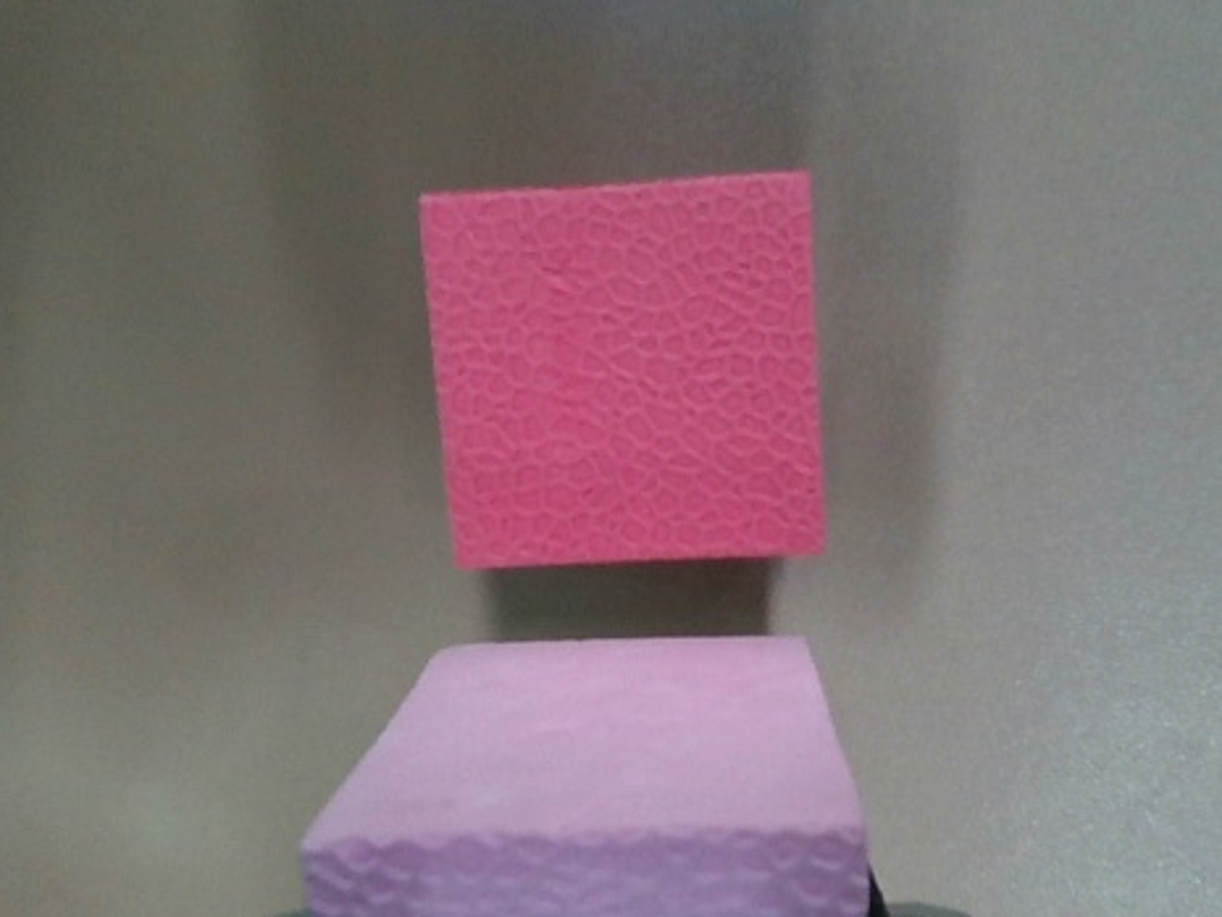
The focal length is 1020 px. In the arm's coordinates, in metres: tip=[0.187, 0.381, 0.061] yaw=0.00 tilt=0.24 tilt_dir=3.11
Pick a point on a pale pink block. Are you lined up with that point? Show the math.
Pale pink block: pixel (587, 876)
Where the gripper would land: (622, 844)
Gap right in the image: about 0.012 m, after correcting for the viewing angle (in raw pixels, the point is left of the landing spot)
Gap up in the image: about 0.022 m, after correcting for the viewing angle (in raw pixels, the point is below the landing spot)
Image right, in the arm's axes = (cos(yaw), sin(yaw)) = (cos(0.00), sin(0.00)) = (1.000, 0.000)
Image up, in the arm's axes = (-sin(yaw), cos(yaw)) = (0.000, 1.000)
Move = gap right * image right + gap up * image up = 0.012 * (1.000, 0.000) + 0.022 * (0.000, 1.000) = (0.012, 0.022) m
Target = tip + move = (0.187, 0.381) + (0.012, 0.022) = (0.199, 0.403) m
Length of the move = sqrt(0.012^2 + 0.022^2) = 0.025 m
Lined up (within 0.02 m)? 0.025 >= 0.02, so no
